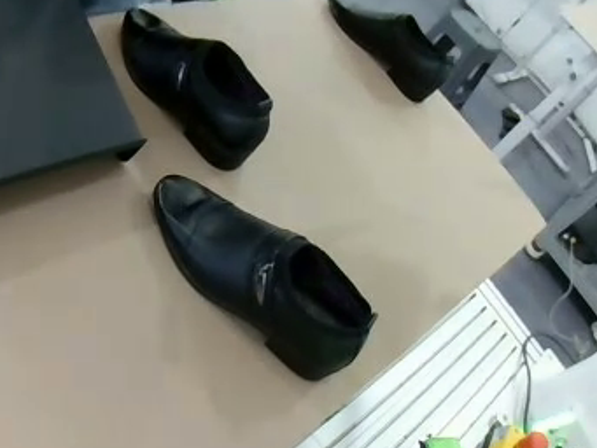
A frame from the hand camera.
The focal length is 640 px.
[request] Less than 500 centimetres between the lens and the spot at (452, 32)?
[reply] yes
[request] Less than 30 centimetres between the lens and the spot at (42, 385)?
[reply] no
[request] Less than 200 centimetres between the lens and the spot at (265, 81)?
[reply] yes
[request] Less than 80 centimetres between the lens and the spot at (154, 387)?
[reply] yes
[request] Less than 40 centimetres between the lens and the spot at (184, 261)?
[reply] no
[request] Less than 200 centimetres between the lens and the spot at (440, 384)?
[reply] yes
